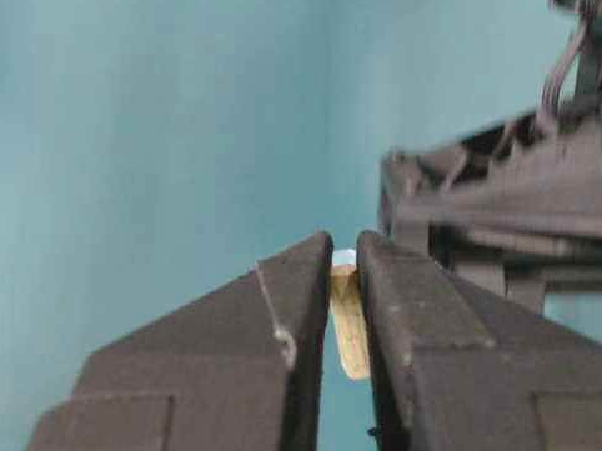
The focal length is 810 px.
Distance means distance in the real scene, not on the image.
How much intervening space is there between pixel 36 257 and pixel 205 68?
13.4cm

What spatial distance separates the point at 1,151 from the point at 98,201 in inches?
2.42

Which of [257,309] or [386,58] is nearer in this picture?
[257,309]

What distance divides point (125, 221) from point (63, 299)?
48 millimetres

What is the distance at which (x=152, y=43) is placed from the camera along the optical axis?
0.452 metres

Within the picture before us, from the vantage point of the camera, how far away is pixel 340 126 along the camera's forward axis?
0.425m

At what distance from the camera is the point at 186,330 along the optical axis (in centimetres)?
9.3

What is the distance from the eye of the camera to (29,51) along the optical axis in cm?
45.3

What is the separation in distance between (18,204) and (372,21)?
8.39 inches

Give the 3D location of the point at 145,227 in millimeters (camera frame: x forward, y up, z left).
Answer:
(408, -1, 77)

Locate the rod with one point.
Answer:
[347,319]

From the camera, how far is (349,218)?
0.403 meters

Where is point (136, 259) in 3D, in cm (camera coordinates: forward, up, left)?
(40.1, -1.7, 8.0)

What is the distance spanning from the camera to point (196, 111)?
17.10 inches

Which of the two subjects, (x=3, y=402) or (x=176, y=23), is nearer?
(x=3, y=402)

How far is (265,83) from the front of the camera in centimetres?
43.9

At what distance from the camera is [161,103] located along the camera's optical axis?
17.23 inches

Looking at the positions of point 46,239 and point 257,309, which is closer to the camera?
point 257,309
